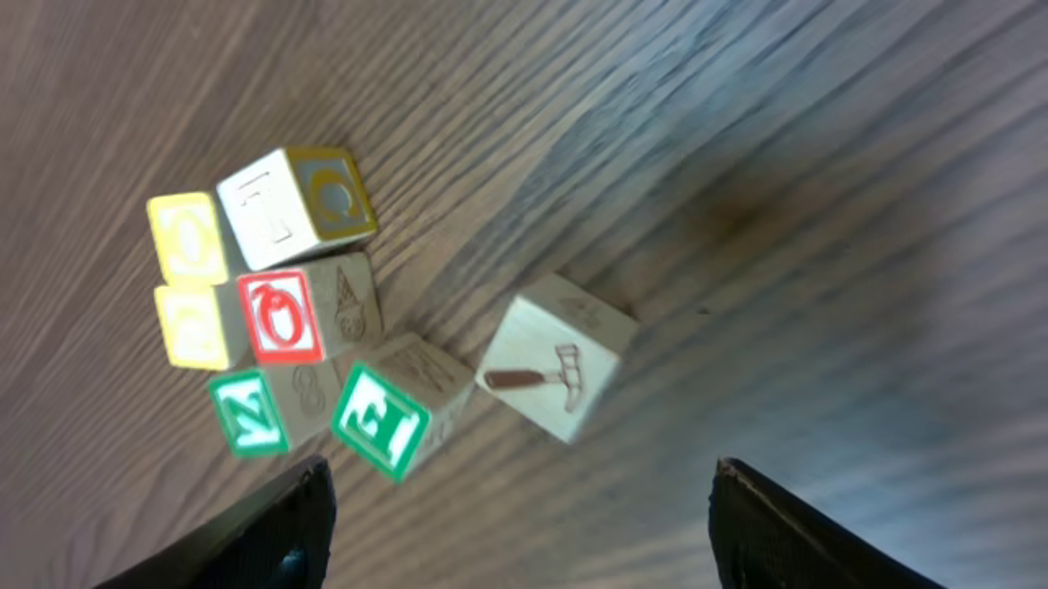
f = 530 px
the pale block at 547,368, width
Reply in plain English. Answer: The pale block at 547,368 is approximately 30 mm in width.
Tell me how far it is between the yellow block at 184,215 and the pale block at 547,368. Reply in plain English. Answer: Taking depth into account, the yellow block at 184,215 and the pale block at 547,368 are 129 mm apart.
